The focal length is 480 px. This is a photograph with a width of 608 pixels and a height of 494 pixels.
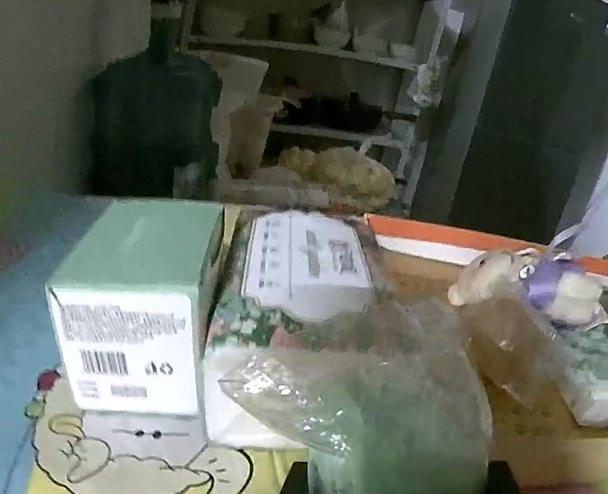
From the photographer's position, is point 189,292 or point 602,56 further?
point 602,56

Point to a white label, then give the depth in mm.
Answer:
(299, 282), 206 mm

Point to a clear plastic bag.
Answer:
[400,469]

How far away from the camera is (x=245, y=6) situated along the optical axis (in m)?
1.95

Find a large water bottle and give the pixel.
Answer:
(154, 118)

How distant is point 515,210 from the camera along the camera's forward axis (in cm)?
203.8

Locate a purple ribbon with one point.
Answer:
(533, 282)

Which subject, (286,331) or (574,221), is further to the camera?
(574,221)

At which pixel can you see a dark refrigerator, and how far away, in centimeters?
(533, 102), 178.8 centimeters

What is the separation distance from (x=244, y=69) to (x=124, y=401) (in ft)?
3.98

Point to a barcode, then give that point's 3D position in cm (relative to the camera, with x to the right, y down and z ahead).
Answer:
(104,363), at (-8.6, 4.4, 18.7)

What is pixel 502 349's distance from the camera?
23.1cm

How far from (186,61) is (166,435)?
0.89 m

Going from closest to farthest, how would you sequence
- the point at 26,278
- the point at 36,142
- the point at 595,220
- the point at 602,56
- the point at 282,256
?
the point at 282,256
the point at 26,278
the point at 36,142
the point at 602,56
the point at 595,220

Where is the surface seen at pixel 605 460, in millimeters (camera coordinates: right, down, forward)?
(137, 94, 171)

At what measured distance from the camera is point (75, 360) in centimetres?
18.6

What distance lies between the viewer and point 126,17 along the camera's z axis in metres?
1.00

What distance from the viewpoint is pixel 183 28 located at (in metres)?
1.71

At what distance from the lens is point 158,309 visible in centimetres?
17.9

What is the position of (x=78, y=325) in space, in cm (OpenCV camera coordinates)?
(-9.3, 2.7, 17.9)

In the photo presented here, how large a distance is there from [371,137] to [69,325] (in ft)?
6.34

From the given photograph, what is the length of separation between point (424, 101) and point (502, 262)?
1756mm

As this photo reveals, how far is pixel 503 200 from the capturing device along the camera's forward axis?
2.00 meters
